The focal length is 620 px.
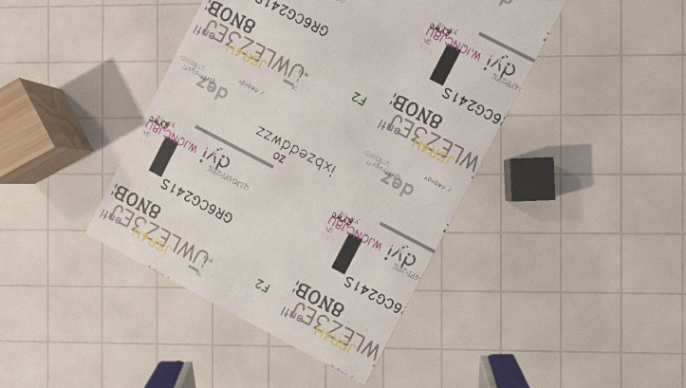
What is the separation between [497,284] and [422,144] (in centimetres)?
10.1

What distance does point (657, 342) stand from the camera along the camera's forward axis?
38.5 centimetres

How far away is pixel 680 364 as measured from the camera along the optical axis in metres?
0.384

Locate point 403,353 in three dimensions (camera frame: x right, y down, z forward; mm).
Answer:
(39, 102, 401)

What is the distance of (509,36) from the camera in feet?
1.284

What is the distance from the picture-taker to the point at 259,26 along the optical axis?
0.407 meters

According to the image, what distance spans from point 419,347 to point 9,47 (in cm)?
33.8

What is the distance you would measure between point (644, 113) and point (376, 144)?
17.0 centimetres

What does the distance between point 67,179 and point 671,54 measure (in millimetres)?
398

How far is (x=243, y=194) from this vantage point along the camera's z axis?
1.345ft

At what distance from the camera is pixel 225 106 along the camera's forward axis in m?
0.410

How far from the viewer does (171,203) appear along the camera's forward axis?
1.361 feet

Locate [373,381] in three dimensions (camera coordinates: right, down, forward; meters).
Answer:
(0.020, 0.121, 0.403)

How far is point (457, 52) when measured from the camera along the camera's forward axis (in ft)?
1.295
